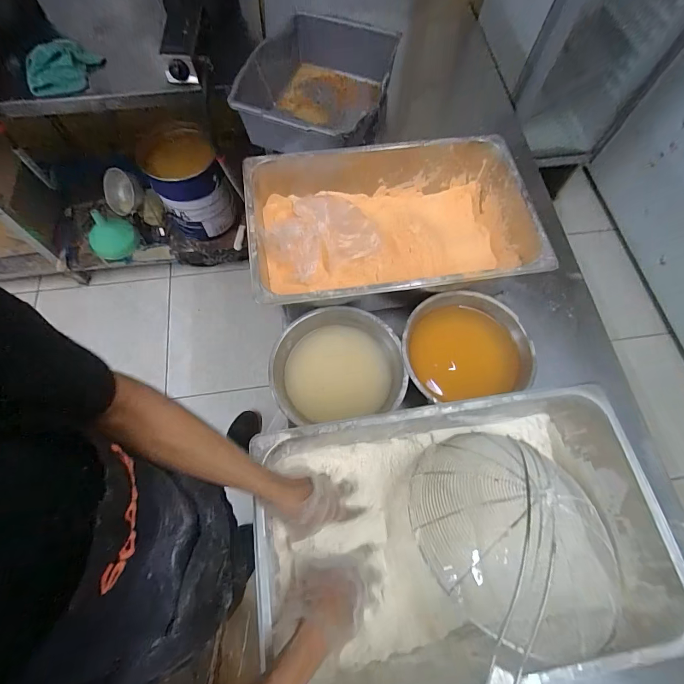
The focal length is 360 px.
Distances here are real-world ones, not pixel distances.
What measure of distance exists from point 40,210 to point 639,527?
7.243ft

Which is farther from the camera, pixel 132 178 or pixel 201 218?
pixel 132 178

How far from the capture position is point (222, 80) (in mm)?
1043

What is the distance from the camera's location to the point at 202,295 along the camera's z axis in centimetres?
175.0

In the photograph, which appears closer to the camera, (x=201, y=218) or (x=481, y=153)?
(x=481, y=153)

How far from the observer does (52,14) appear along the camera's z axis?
144.7 cm

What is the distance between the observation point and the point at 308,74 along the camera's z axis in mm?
1014

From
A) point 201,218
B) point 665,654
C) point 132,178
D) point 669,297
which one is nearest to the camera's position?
point 665,654

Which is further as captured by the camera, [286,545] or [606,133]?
[606,133]

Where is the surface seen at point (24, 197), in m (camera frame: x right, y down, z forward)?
(-1.352, -0.618, 1.542)

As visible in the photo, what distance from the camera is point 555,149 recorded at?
1.761m

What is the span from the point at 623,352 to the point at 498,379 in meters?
1.814

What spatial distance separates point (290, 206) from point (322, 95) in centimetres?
44.8

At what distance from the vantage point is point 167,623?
1.316 feet

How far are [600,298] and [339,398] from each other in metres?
2.060

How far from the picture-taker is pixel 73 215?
1617 millimetres

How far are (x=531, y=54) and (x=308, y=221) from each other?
1266 millimetres

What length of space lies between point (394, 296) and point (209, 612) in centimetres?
59.3

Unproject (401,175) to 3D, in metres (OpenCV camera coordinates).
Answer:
(0.131, -0.365, 0.793)

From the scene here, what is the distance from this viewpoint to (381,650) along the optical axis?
49.8cm

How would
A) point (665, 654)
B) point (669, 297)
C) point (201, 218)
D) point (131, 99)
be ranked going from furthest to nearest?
point (669, 297), point (201, 218), point (131, 99), point (665, 654)

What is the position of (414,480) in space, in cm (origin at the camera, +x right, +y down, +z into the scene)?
(11.0, 21.1, 55.4)

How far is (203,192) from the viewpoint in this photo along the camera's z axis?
1405 mm
